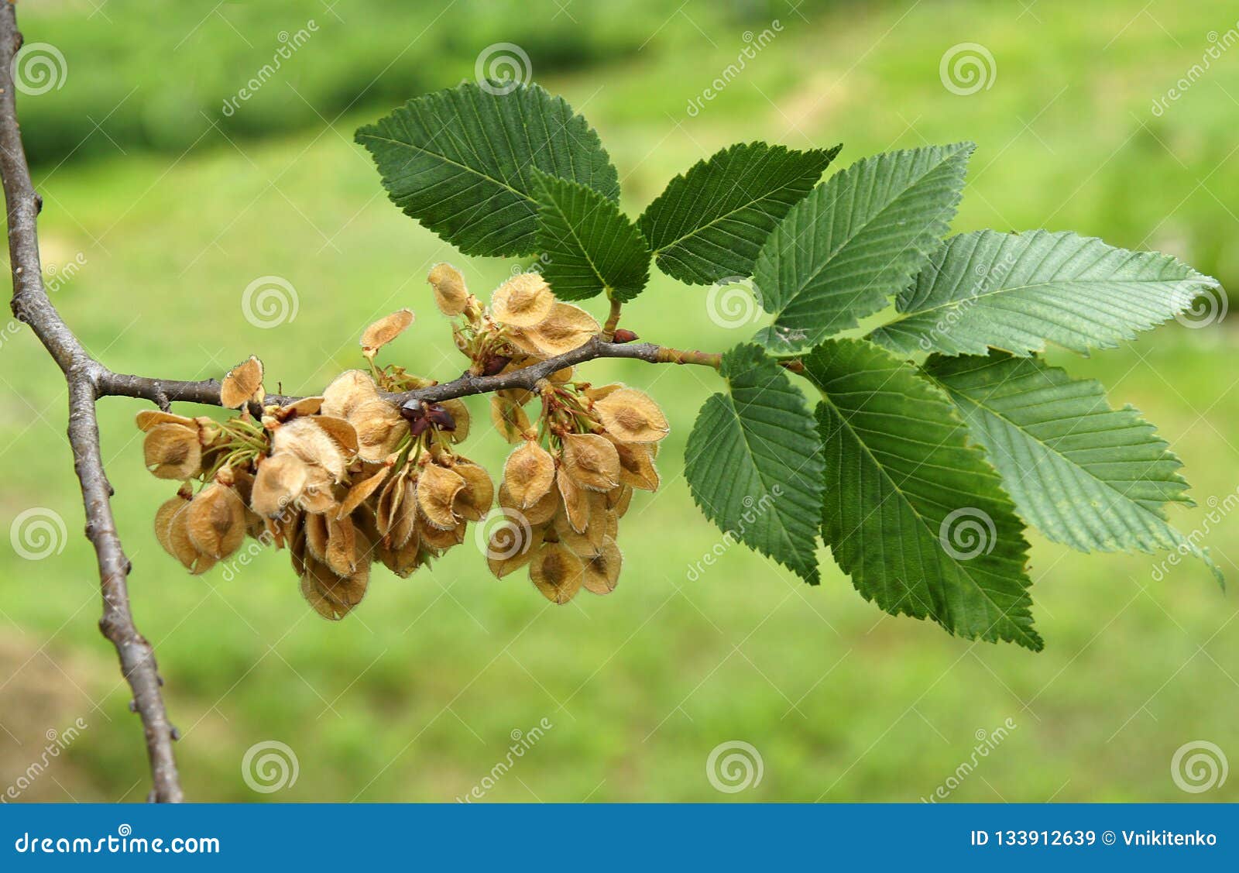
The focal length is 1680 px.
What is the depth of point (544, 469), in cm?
29.8
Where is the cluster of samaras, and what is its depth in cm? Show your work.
Location: (413, 462)
Opposite edges: (160, 506), (666, 431)
Size in the image = √((666 − 160)² + (506 − 431)²) = 512 px
Physical size ≈ 9.2 cm
Depth = focal length × physical size ÷ size in the image = 1680 × 9.2 ÷ 512 = 30.2 cm
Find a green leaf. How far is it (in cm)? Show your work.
Location: (1036, 295)
Opposite edges: (873, 332), (1214, 280)
Size in the image = √((1214 − 873)² + (332 − 280)²) = 345 px
Physical size ≈ 6.2 cm
Depth = focal length × physical size ÷ size in the image = 1680 × 6.2 ÷ 345 = 30.2 cm
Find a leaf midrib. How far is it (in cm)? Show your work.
Location: (928, 526)
Opposite edges: (819, 390), (1032, 647)
Size in the image = √((1032 − 819)² + (647 − 390)²) = 334 px
Physical size ≈ 5.7 cm
Depth = focal length × physical size ÷ size in the image = 1680 × 5.7 ÷ 334 = 28.7 cm
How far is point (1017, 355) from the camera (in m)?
0.291
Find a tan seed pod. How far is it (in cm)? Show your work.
Location: (631, 417)
Opposite edges: (595, 400), (667, 431)
Size in the image = √((667 − 595)² + (431 − 400)²) = 78 px
Physical size ≈ 1.4 cm
Depth = focal length × physical size ÷ size in the image = 1680 × 1.4 ÷ 78 = 30.2 cm
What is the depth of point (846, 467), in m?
0.294
